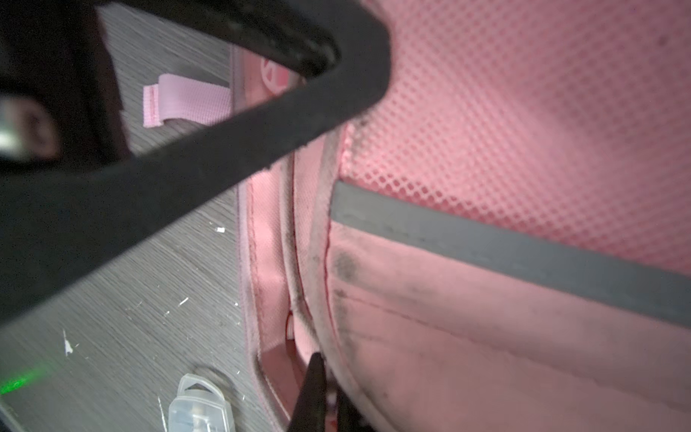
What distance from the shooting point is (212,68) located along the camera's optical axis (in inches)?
6.32

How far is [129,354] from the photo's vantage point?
0.18 m

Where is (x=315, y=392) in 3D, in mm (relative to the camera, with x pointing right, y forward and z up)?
(-9, 72, -47)

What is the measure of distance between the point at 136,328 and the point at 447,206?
0.767ft

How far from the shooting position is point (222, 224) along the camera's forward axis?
0.536 feet

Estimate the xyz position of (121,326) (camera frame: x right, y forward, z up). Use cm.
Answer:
(-17.4, 18.6, -8.0)

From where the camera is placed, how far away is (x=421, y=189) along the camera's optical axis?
0.205 feet

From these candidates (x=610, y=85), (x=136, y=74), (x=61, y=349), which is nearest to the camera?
(x=610, y=85)

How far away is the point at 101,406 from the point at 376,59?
306 mm

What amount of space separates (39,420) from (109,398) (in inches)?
3.76

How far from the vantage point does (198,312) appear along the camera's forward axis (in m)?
0.17

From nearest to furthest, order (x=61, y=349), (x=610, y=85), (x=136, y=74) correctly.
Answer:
(x=610, y=85)
(x=136, y=74)
(x=61, y=349)

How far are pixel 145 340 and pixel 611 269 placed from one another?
25.4 centimetres

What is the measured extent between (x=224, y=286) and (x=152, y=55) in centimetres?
15.7

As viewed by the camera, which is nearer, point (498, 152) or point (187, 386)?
point (498, 152)

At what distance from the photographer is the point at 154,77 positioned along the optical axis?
0.17 meters

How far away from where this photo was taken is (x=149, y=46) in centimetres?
16.9

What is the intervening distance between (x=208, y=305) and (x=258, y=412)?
0.07 m

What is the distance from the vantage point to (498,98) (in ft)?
0.19

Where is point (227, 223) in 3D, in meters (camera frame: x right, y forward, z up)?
(-0.078, 0.163, -0.005)

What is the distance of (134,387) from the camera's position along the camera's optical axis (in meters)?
0.19

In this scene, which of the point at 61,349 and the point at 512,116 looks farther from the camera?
the point at 61,349

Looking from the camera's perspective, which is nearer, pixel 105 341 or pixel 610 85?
pixel 610 85
